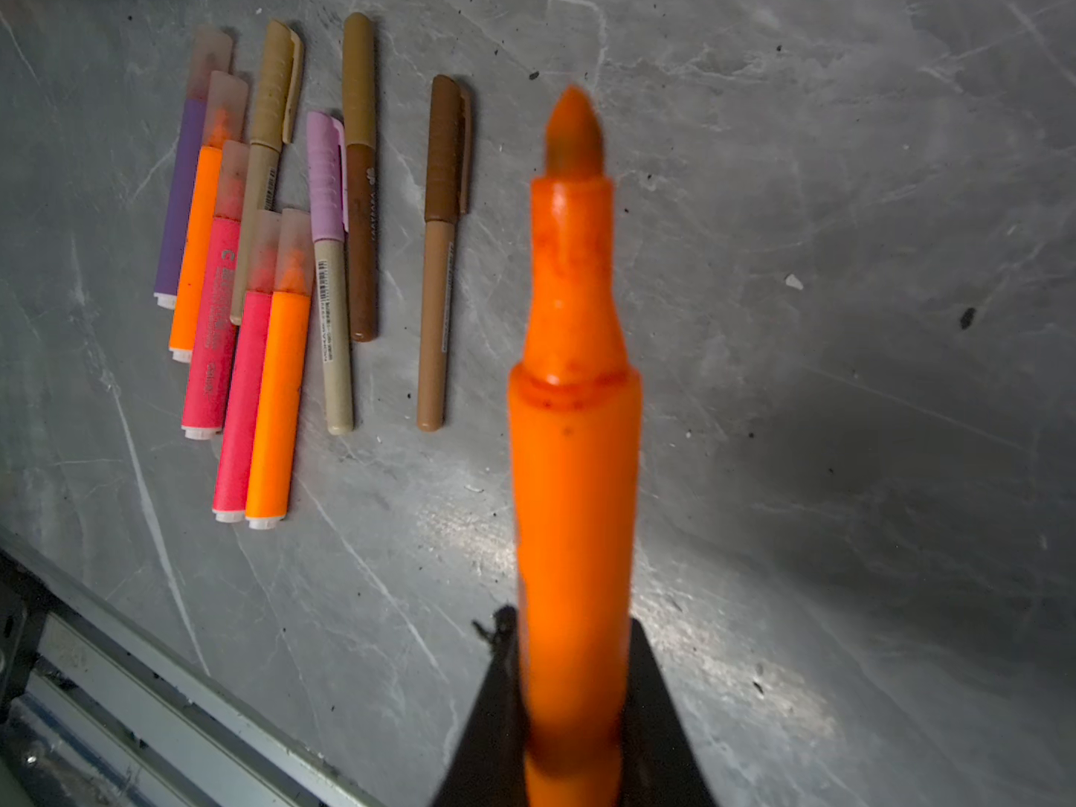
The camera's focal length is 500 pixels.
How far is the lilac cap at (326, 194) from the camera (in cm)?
21.6
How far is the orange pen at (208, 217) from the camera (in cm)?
23.0
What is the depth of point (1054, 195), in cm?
15.2
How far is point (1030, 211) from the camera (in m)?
0.153
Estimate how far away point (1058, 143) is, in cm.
15.2
